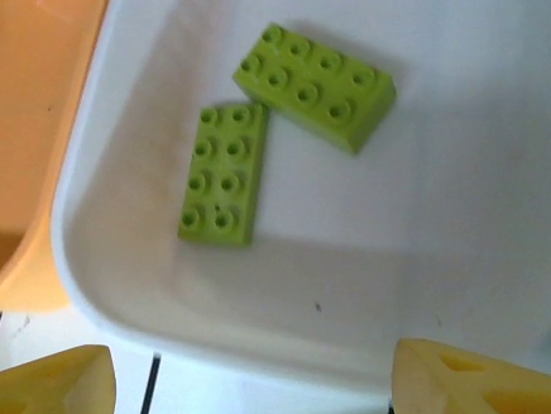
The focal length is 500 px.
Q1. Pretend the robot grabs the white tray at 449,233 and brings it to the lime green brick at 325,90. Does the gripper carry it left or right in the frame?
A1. Left

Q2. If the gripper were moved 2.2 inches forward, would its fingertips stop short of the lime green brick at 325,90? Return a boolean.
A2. True

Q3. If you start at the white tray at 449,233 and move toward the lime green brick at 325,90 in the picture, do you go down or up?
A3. Up

